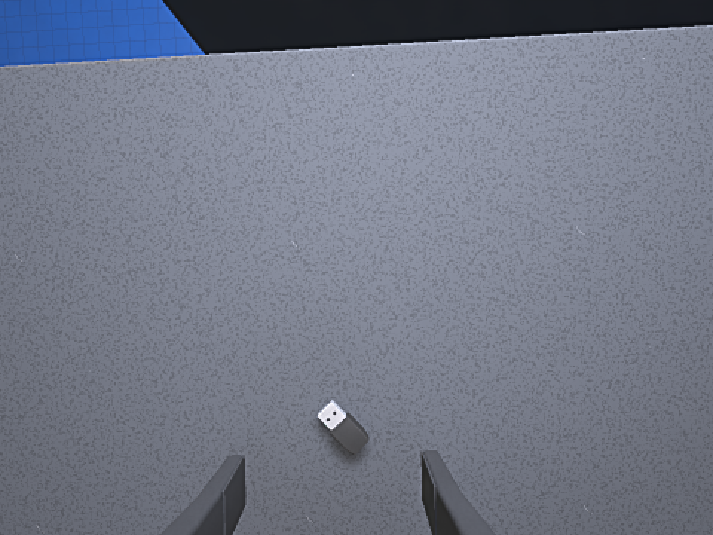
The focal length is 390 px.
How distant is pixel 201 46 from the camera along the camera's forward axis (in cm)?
73.7

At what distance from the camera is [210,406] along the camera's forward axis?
0.233m

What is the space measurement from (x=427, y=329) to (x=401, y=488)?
9.8 centimetres

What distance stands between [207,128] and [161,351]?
136 millimetres

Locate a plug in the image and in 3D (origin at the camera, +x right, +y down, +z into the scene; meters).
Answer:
(343,427), at (-0.007, 0.093, 0.224)

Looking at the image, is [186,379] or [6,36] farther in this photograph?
[6,36]

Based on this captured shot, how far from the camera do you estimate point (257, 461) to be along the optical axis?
23.4 cm

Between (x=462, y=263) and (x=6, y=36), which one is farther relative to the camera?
(x=6, y=36)

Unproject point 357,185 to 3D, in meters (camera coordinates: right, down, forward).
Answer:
(0.001, -0.048, 0.227)

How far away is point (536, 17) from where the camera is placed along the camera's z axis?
2.280 ft

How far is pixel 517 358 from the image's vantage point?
0.752 ft

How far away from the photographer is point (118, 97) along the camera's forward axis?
0.227 m

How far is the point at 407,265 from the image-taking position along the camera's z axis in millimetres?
228

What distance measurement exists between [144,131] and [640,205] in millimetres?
294

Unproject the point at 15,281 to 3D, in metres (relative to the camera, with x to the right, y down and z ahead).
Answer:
(-0.205, 0.009, 0.232)

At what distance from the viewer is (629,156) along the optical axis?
224 millimetres

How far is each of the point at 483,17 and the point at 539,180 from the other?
618 mm
